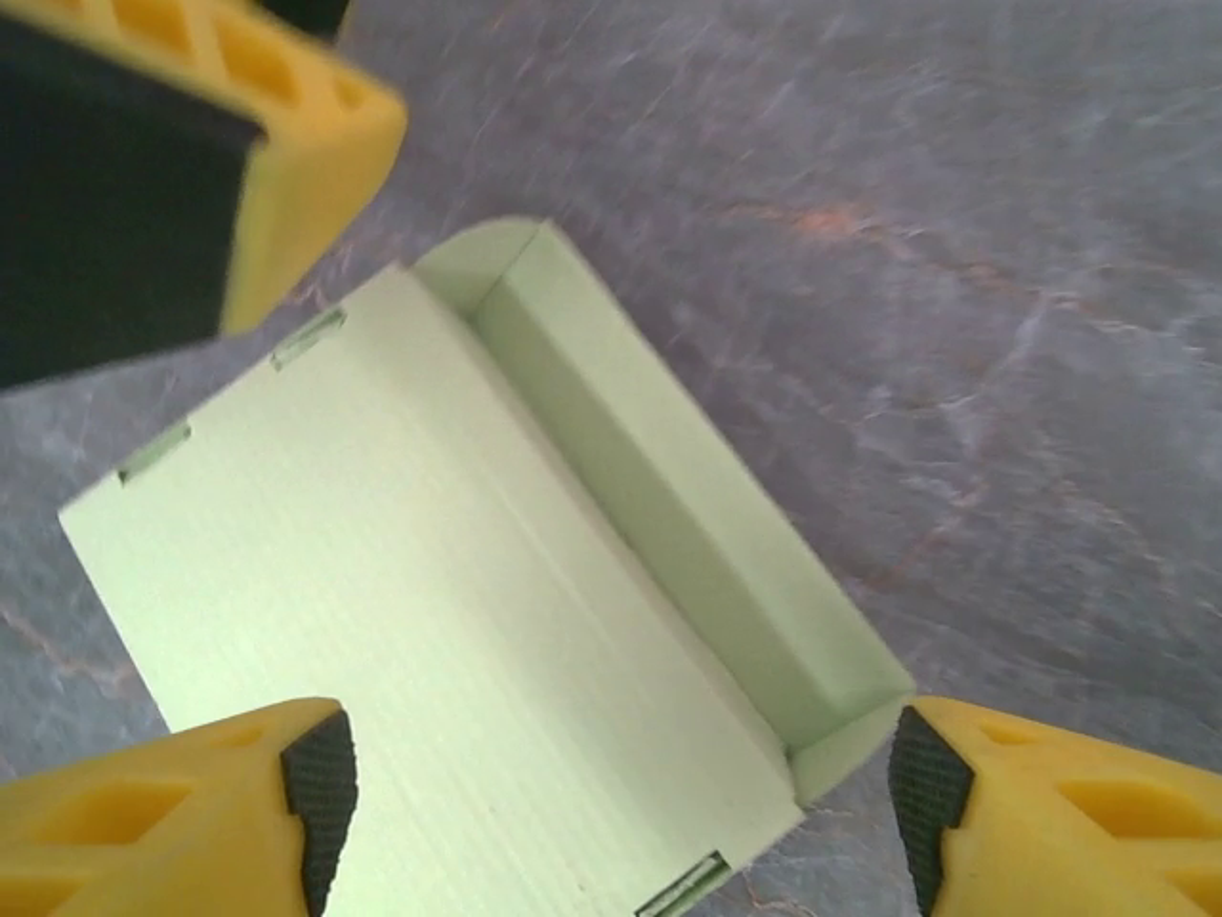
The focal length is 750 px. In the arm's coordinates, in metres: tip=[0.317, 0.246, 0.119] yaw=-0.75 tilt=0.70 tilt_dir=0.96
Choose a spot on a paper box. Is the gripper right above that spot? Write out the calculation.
Paper box: pixel (461, 520)
Where the gripper would land: (655, 694)
Error right in the picture ≈ -0.042 m
Error up in the picture ≈ 0.036 m
Picture right, in the arm's axes = (cos(yaw), sin(yaw)) = (cos(-0.75), sin(-0.75)) = (0.732, -0.682)
Picture up, in the arm's axes = (-sin(yaw), cos(yaw)) = (0.682, 0.732)
Move = error right · picture right + error up · picture up = -0.042 · (0.732, -0.682) + 0.036 · (0.682, 0.732) = (-0.006, 0.055) m
New position = tip + move = (0.317, 0.246) + (-0.006, 0.055) = (0.311, 0.301) m
Distance to move = √((-0.006)² + 0.055²) = 0.055 m
Lined up (within 0.02 m)? 0.055 ≥ 0.02, so no
